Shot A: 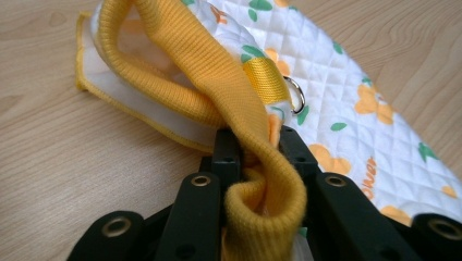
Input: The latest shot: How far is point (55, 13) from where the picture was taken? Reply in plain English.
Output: The distance between the lens and point (55, 13) is 172 mm.
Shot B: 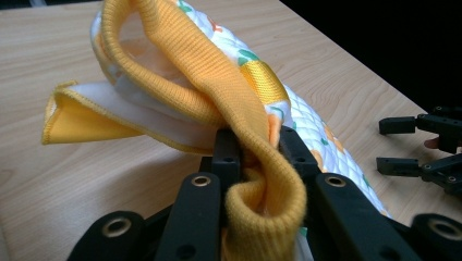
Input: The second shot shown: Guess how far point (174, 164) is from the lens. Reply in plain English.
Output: The range from the camera to point (174, 164) is 227 mm.
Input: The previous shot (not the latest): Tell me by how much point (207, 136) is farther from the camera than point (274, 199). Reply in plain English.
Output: Along the viewing axis, point (207, 136) lies beyond point (274, 199) by 36 mm.
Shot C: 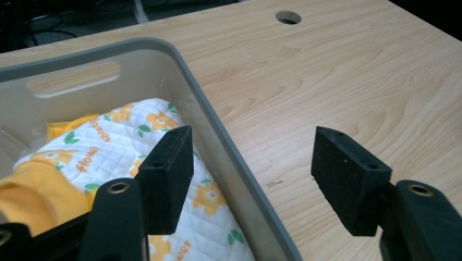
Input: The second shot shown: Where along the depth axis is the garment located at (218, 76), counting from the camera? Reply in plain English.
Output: In camera coordinates, the garment located at (218, 76) has a depth of 93 mm.
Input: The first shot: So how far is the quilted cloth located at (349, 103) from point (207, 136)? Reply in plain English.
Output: The straight-line distance between the quilted cloth located at (349, 103) and point (207, 136) is 78 mm.
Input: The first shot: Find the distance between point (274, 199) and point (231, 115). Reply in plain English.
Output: distance from point (274, 199) to point (231, 115) is roughly 32 mm
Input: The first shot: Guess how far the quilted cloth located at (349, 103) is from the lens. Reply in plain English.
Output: The estimated depth of the quilted cloth located at (349, 103) from the camera is 127 mm.
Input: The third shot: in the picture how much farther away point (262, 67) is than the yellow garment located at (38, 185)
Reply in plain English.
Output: Seen from the camera, point (262, 67) lies further off than the yellow garment located at (38, 185) by about 172 mm.
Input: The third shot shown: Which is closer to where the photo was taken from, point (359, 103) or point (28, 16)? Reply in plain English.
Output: Between point (359, 103) and point (28, 16), the one that comes first in depth is point (359, 103).
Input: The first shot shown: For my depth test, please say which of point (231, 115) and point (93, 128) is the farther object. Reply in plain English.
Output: Between point (93, 128) and point (231, 115), the one that lies farther from the camera is point (93, 128).
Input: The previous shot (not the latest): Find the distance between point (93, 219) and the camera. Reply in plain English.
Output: Relative to the camera, point (93, 219) sits at a depth of 184 mm.
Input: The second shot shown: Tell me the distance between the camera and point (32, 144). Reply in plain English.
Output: Looking through the camera, point (32, 144) is about 208 mm away.
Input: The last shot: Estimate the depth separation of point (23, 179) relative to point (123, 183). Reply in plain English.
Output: The front-to-back separation from point (123, 183) back to point (23, 179) is 112 mm.
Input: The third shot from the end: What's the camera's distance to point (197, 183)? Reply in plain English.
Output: From the lens, point (197, 183) is about 74 mm away.
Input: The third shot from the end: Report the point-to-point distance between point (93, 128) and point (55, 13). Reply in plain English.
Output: The distance from point (93, 128) to point (55, 13) is 104 mm.
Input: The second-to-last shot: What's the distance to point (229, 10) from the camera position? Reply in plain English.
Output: The distance between the lens and point (229, 10) is 427 mm.
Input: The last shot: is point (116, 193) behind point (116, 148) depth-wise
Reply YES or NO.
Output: NO
